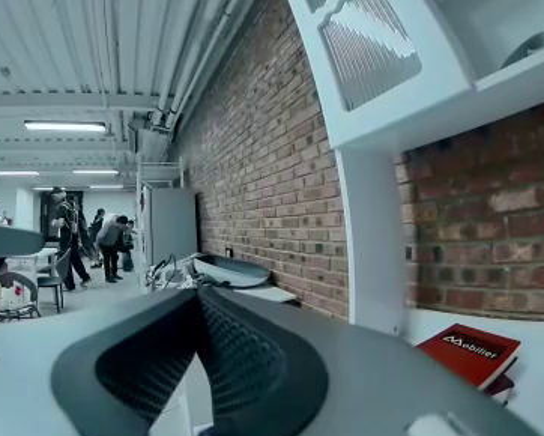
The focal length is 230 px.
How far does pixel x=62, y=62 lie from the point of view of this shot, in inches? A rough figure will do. 53 inches.
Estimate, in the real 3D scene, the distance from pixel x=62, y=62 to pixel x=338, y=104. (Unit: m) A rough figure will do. 2.78 metres.
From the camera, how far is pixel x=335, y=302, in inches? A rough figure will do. 37 inches.
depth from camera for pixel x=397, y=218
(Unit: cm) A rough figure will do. 61 centimetres.
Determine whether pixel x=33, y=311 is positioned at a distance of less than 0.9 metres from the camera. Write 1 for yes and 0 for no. 0
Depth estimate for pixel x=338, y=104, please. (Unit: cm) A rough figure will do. 46 centimetres.
